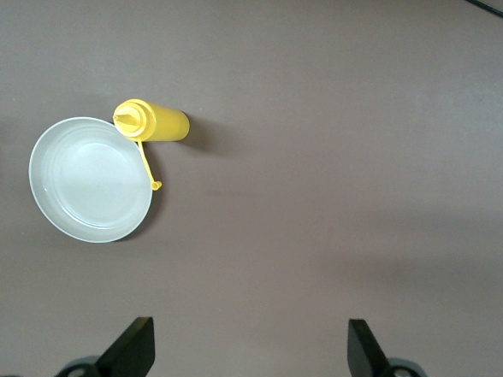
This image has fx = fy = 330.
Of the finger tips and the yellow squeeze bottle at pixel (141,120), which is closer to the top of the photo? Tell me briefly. The yellow squeeze bottle at pixel (141,120) is nearer the top of the photo than the finger tips.
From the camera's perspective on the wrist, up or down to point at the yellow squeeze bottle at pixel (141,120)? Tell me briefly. Shift up, then it points at the yellow squeeze bottle at pixel (141,120).
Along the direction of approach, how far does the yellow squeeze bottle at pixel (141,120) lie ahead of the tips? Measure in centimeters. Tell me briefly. Still 21.9 centimetres.
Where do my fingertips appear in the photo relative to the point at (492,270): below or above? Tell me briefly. In the photo, the fingertips are below the point at (492,270).
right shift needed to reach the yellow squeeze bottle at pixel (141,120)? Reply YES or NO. NO.
